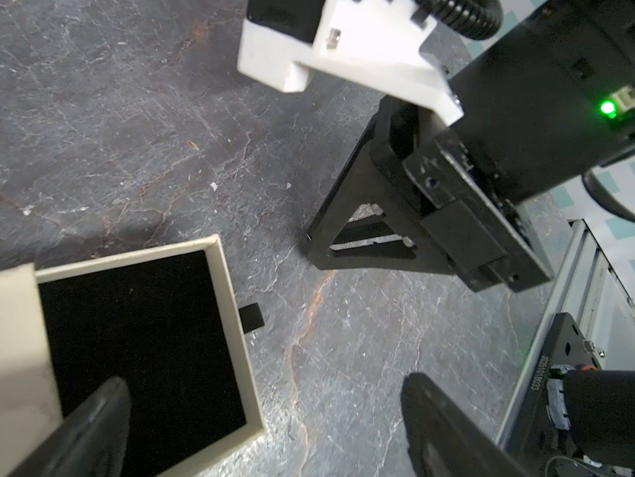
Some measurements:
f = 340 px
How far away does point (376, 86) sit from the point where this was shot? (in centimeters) 13.1 cm
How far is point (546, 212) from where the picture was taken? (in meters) 0.483 m
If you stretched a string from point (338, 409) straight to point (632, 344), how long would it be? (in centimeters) 48.5 cm
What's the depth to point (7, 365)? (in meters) 0.085 m
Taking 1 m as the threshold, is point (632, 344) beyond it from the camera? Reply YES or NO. NO
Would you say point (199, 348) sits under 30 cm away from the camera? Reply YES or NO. YES
